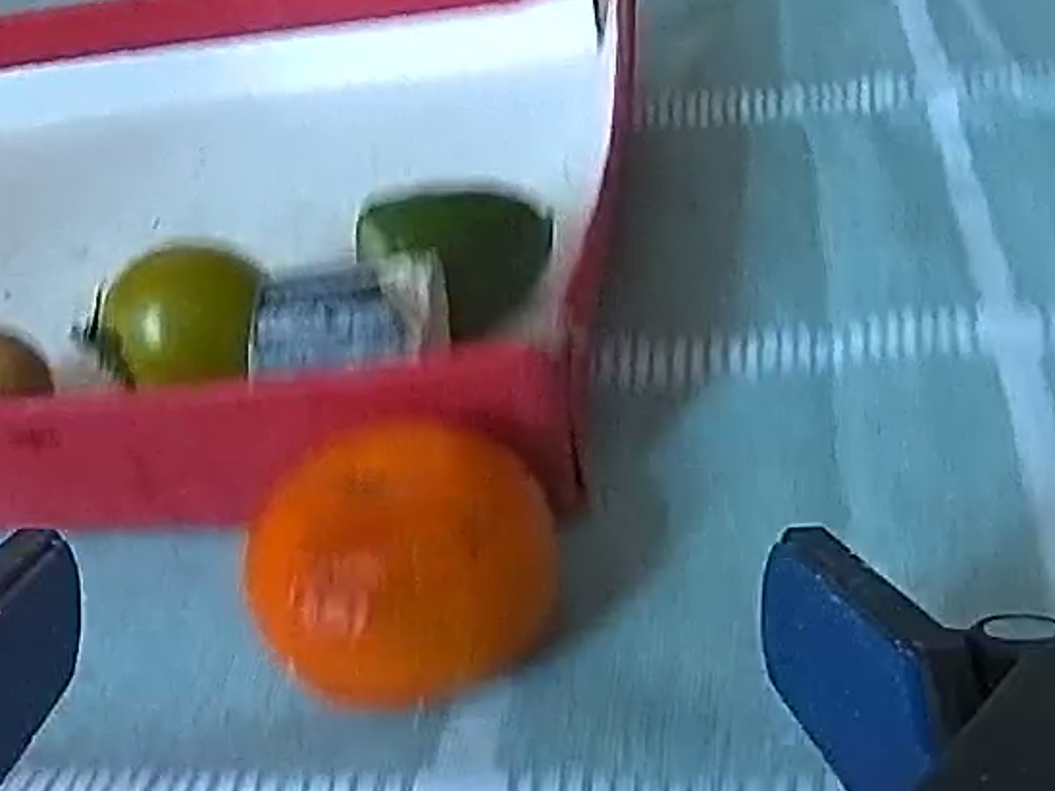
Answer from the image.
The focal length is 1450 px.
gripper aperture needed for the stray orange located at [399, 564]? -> About 1.7 in.
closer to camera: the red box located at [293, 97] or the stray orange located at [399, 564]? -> The stray orange.
